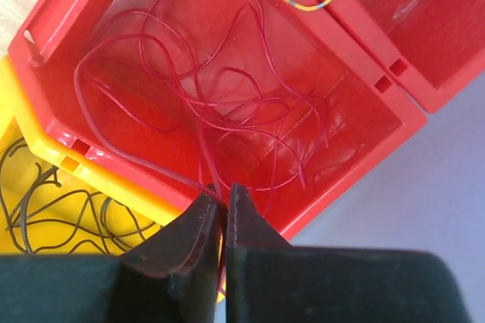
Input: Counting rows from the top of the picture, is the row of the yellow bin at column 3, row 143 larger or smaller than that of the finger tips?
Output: smaller
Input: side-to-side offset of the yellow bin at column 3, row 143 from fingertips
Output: left: 5.0 in
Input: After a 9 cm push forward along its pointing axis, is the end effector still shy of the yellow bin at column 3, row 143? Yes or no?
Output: no
